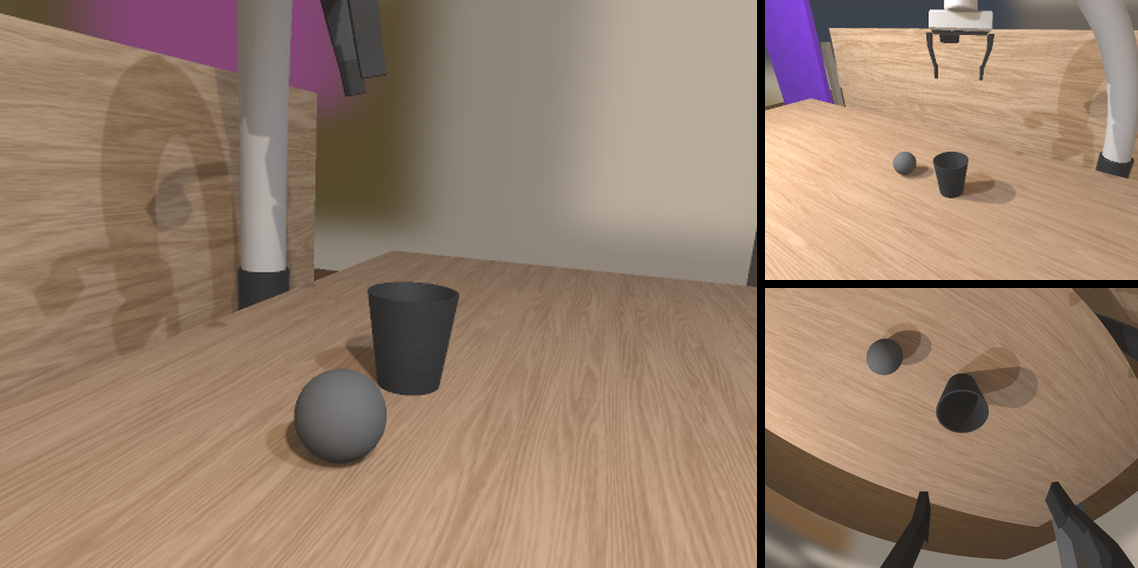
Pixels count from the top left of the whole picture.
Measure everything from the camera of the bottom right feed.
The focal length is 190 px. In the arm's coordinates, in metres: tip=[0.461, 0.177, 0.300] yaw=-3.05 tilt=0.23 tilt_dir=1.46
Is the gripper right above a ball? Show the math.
Ball: at (884, 357)
Spot straight below the gripper: (972, 363)
Gap right in the image ≈ -0.145 m
Gap up in the image ≈ 0.041 m
Image right, in the arm's axes = (cos(yaw), sin(yaw)) = (cos(-3.05), sin(-3.05)) = (-0.996, -0.091)
Image up, in the arm's axes = (-sin(yaw), cos(yaw)) = (0.091, -0.996)
Move = gap right × image right + gap up × image up = -0.145 × (-0.996, -0.091) + 0.041 × (0.091, -0.996) = (0.148, -0.028) m
Target = tip + move = (0.461, 0.177) + (0.148, -0.028) = (0.609, 0.149) m
Distance to move = √(0.148² + (-0.028)²) = 0.151 m
Lined up (within 0.02 m)? 0.151 ≥ 0.02, so no
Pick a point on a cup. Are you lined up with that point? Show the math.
Cup: at (962, 405)
Spot straight below the gripper: (972, 363)
Gap right in the image ≈ -0.021 m
Gap up in the image ≈ -0.081 m
Image right, in the arm's axes = (cos(yaw), sin(yaw)) = (cos(-3.05), sin(-3.05)) = (-0.996, -0.091)
Image up, in the arm's axes = (-sin(yaw), cos(yaw)) = (0.091, -0.996)
Move = gap right × image right + gap up × image up = -0.021 × (-0.996, -0.091) + (-0.081) × (0.091, -0.996) = (0.014, 0.083) m
Target = tip + move = (0.461, 0.177) + (0.014, 0.083) = (0.475, 0.260) m
Distance to move = √(0.014² + 0.083²) = 0.084 m
Lined up (within 0.02 m)? 0.084 ≥ 0.02, so no
